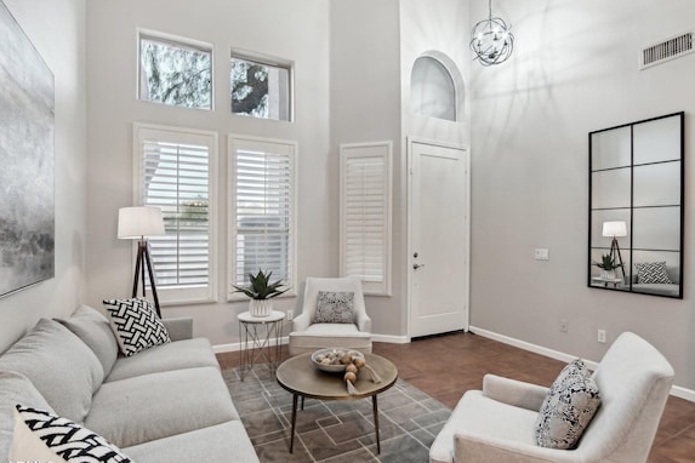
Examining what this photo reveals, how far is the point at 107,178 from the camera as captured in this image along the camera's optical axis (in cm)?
371

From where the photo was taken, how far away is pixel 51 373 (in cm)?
164

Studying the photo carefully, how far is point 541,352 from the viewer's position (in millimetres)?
4095

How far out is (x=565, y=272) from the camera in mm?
3901

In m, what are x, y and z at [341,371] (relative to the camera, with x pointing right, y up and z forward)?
(-0.04, -0.87, 2.39)

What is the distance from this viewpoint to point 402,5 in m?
4.46

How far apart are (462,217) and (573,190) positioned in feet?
4.58

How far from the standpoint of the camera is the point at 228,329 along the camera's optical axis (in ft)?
13.9

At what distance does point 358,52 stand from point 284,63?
2.96 feet

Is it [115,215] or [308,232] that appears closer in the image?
[115,215]

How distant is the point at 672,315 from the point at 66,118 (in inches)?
199

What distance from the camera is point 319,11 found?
470 cm

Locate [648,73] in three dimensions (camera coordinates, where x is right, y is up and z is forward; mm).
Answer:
(2589, 1362, 3236)

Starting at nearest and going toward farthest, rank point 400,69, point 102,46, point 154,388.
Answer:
point 154,388 → point 102,46 → point 400,69

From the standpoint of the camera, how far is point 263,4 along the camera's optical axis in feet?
14.4

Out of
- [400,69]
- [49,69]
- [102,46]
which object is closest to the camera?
[49,69]

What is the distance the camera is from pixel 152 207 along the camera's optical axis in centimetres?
339

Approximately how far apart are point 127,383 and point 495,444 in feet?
6.32

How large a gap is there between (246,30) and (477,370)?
436 cm

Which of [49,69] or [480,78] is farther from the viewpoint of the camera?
[480,78]

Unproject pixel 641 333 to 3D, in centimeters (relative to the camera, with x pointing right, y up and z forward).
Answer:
(257, -90, 329)

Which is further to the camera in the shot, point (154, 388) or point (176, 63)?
point (176, 63)

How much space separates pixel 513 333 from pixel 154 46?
5062mm
